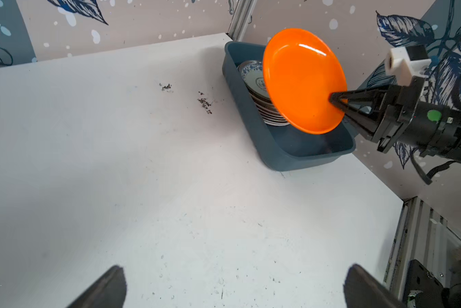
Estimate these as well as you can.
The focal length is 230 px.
Prompt: Tell me how much farther the gripper must advance to line up with the orange plate near (x=301, y=80). Give it in cm.
Response: 29 cm.

Prompt: left or right for the orange plate near (x=301, y=80)
Response: Right.

Prompt: I need the approach-axis distance from the fingertips to the plastic bin near (x=257, y=135). Give it in cm.
Response: 38 cm.

Prompt: left/right distance from the fingertips to the plastic bin near (x=257, y=135)
Give it in cm.
Response: 5 cm right.

